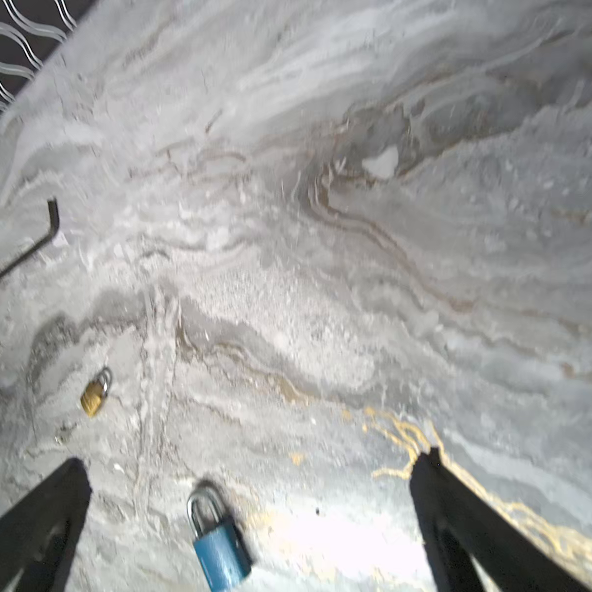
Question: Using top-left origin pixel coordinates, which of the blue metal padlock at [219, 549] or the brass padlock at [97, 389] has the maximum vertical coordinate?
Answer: The blue metal padlock.

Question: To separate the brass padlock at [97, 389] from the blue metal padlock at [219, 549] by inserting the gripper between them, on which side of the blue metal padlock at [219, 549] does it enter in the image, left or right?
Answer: Left.

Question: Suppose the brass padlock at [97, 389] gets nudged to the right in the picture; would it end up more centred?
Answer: Yes.

